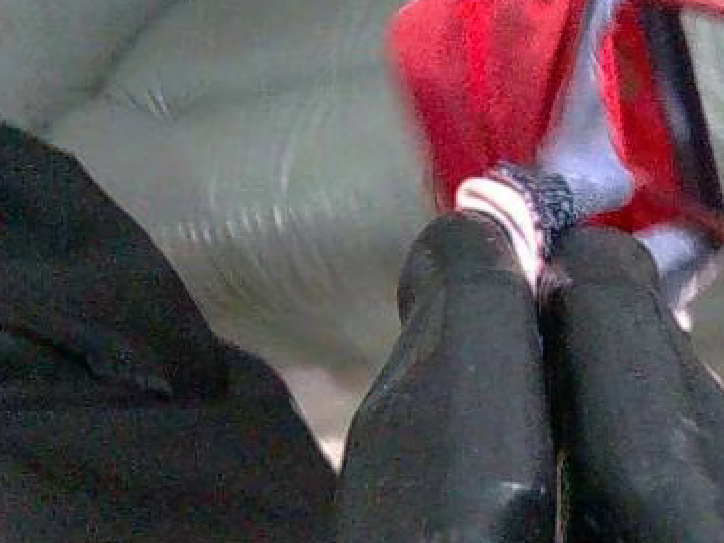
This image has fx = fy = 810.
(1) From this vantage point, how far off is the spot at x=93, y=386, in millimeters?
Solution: 429 millimeters
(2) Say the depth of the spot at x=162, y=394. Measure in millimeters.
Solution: 465 millimeters
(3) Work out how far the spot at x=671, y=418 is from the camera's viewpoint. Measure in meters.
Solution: 0.059 meters
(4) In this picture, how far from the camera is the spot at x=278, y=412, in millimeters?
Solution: 548 millimeters
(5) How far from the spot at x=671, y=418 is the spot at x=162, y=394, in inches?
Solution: 16.9 inches
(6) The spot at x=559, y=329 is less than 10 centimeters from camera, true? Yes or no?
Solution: yes
